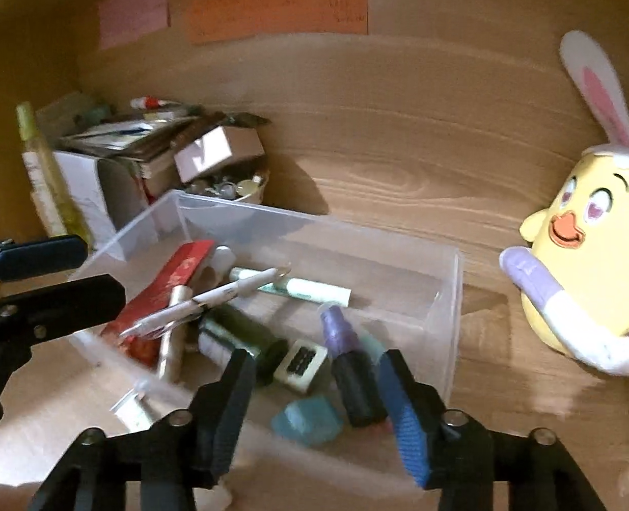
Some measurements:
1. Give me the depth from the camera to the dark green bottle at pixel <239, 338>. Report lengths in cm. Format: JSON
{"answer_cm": 18.9}
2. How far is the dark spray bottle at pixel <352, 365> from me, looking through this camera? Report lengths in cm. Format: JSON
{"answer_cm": 18.1}
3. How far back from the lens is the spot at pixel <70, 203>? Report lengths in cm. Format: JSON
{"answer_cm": 30.1}
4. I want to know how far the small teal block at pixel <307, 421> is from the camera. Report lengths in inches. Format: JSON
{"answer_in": 5.9}
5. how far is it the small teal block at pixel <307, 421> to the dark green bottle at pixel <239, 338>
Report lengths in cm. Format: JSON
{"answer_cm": 6.9}
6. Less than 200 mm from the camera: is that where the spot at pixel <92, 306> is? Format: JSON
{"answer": true}
